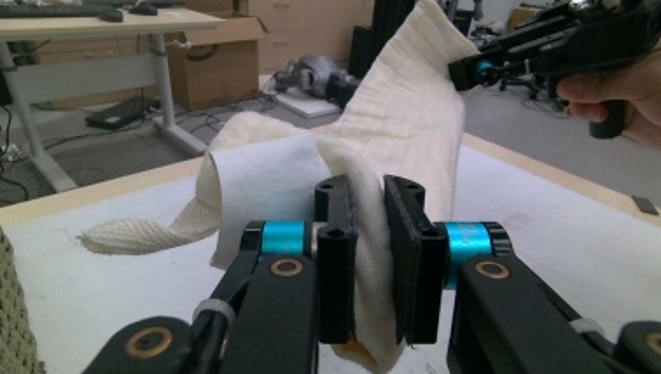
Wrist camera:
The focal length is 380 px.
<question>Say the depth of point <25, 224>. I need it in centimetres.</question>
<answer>36.2 centimetres</answer>
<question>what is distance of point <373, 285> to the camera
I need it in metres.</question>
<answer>0.095 metres</answer>
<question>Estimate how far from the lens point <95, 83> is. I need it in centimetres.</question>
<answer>168.5 centimetres</answer>
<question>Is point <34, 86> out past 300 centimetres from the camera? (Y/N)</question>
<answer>N</answer>
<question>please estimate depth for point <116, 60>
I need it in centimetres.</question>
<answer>170.6 centimetres</answer>
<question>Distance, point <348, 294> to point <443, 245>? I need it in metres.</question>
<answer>0.022 metres</answer>
